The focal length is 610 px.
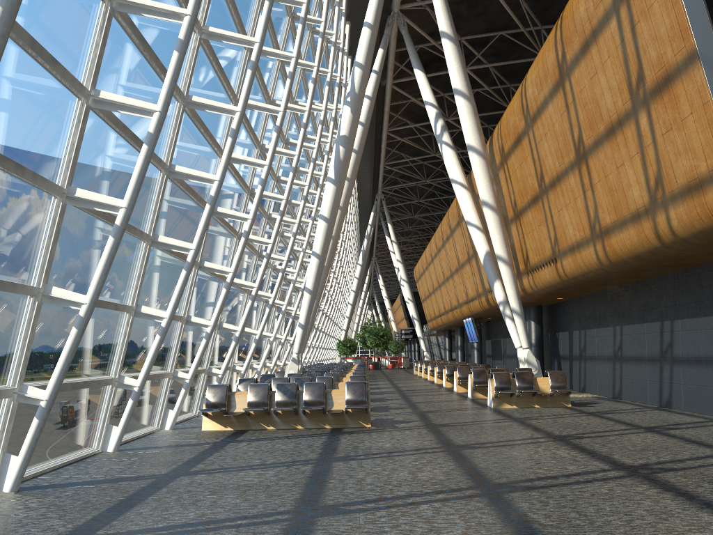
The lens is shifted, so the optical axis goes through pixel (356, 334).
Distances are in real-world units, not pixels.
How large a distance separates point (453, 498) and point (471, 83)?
3574 centimetres

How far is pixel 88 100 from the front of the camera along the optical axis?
22.3ft

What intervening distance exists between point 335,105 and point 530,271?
27.7ft

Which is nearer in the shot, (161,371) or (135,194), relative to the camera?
(135,194)

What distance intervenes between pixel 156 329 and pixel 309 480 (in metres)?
5.23

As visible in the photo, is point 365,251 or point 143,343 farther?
point 365,251

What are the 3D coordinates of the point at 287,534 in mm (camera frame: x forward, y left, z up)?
(4833, 545, -1578)

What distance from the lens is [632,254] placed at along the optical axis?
11.8m

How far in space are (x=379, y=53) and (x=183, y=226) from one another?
612 inches

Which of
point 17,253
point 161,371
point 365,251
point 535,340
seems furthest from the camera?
point 365,251

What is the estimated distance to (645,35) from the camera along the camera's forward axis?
9232mm

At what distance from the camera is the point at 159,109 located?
265 inches

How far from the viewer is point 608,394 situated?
17.3 meters

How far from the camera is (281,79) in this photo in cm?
1579

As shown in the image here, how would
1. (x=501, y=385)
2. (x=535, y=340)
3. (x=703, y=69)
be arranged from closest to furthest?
(x=703, y=69) < (x=501, y=385) < (x=535, y=340)

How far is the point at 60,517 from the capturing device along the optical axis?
5.51m

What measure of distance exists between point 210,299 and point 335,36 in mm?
9096

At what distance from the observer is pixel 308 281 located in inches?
755

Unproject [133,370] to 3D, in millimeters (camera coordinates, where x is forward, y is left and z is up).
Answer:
(10168, 3697, -597)

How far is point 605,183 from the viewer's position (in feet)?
38.9

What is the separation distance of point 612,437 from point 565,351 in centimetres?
1183

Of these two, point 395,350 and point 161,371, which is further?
point 395,350

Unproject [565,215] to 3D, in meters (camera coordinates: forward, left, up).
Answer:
(14.27, -4.86, 2.76)
